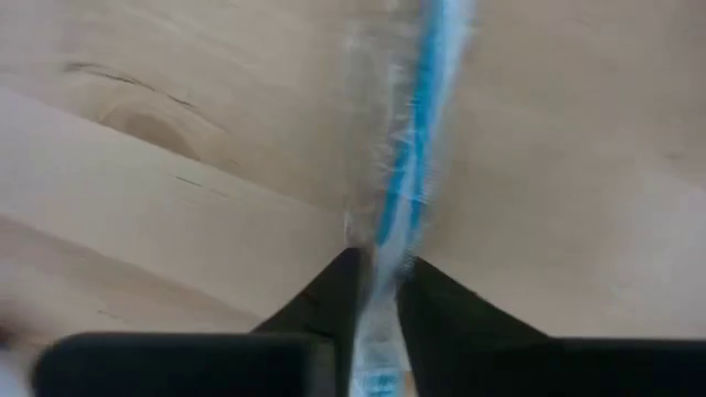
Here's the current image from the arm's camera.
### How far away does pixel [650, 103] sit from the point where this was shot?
90 mm.

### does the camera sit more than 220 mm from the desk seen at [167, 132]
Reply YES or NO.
NO.

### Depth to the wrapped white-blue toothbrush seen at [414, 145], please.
90 mm.

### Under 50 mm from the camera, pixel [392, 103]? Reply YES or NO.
NO.

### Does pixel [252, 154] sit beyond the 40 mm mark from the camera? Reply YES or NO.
YES.

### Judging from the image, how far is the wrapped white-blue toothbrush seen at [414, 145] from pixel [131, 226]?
82 mm.

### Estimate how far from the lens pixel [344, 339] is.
62 mm.

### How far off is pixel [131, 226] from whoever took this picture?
101 mm.

